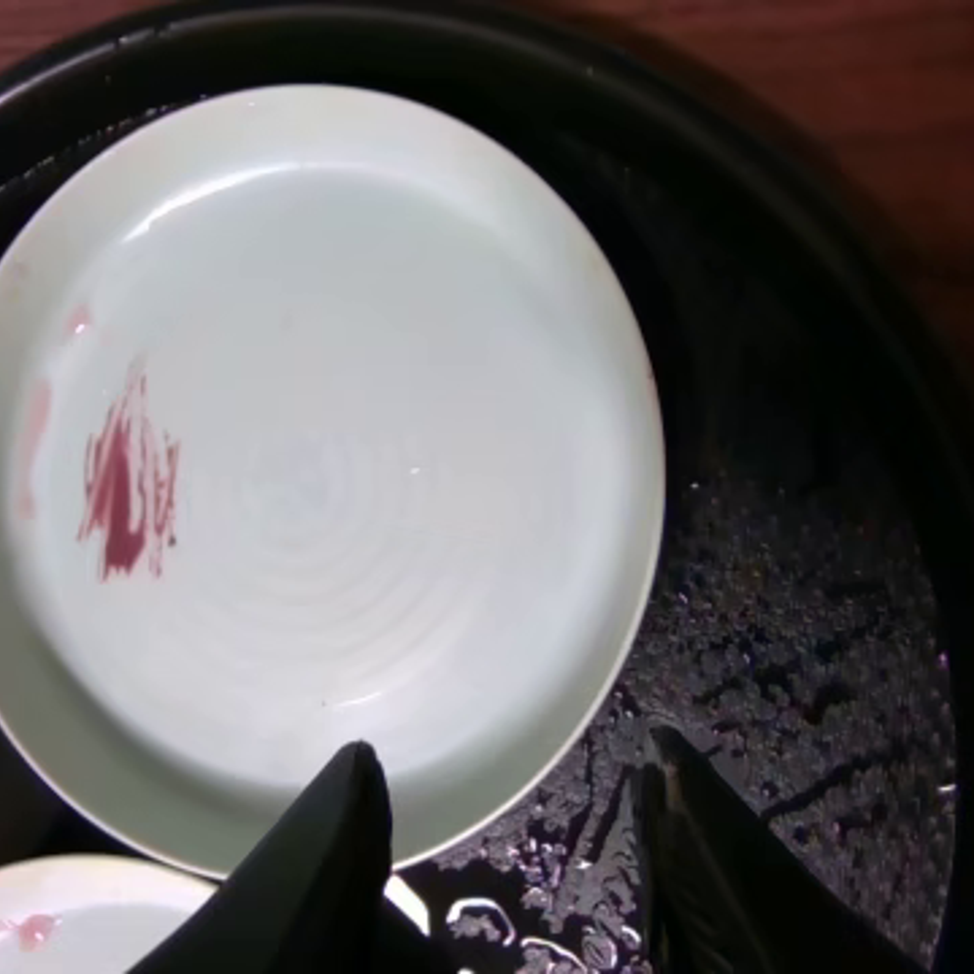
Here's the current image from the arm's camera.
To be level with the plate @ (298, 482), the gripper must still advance 12.7 centimetres.
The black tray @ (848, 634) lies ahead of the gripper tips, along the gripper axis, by 8.6 centimetres.
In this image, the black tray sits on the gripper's right.
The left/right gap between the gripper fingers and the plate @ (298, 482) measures 4.8 centimetres to the left.
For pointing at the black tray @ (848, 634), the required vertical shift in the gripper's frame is down.
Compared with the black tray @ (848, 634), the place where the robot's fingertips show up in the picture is lower.
